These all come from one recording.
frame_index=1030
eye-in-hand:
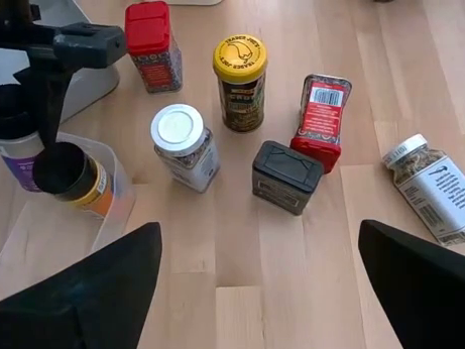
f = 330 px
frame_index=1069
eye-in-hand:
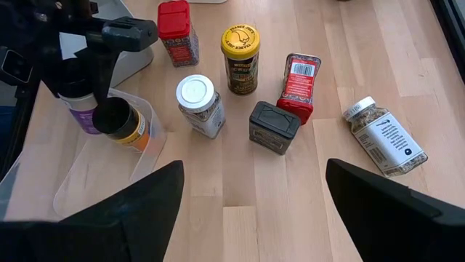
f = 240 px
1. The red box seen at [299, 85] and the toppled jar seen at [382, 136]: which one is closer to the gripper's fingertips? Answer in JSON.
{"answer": "red box"}
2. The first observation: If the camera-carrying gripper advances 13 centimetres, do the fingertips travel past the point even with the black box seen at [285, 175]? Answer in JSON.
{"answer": false}
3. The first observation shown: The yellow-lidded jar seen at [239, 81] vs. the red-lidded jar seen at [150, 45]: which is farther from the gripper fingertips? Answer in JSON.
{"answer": "red-lidded jar"}
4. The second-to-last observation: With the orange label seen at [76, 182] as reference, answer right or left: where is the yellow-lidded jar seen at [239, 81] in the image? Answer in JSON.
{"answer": "right"}
